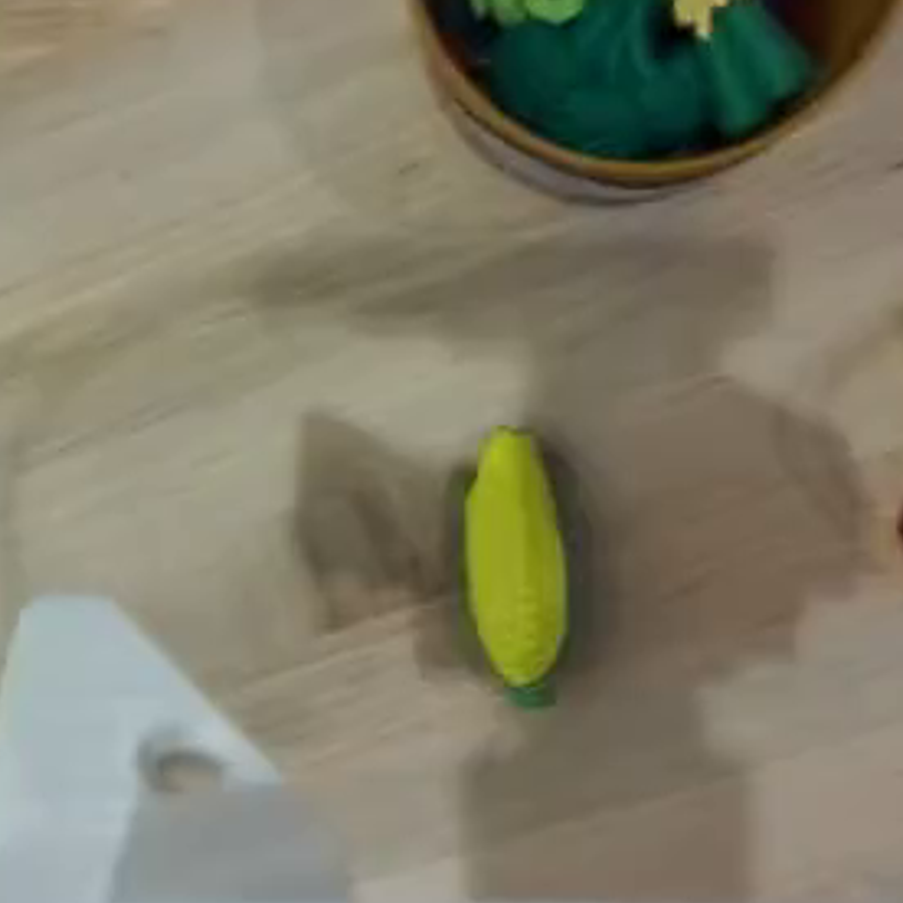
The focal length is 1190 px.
[INFO] estimated width of the yellow-green vegetable at 518,557 (millimetres): 33
[INFO] the yellow-green vegetable at 518,557 longest visible dimension (millimetres): 96
[INFO] true distance the yellow-green vegetable at 518,557 to the bucket at 659,34 (millimetres): 172
